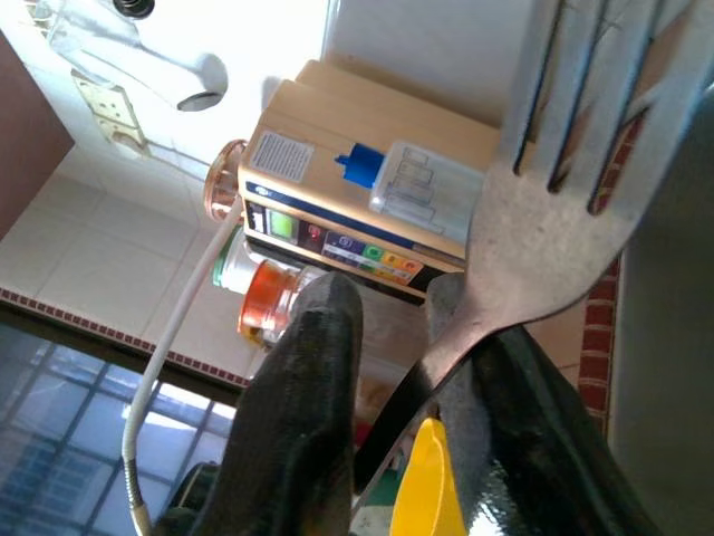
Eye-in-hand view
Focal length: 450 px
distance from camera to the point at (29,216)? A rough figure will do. 39 inches
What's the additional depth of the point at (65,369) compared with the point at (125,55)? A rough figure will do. 18 inches
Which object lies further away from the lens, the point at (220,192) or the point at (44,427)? The point at (44,427)
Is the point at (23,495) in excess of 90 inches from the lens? No
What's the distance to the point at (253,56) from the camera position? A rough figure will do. 21 inches
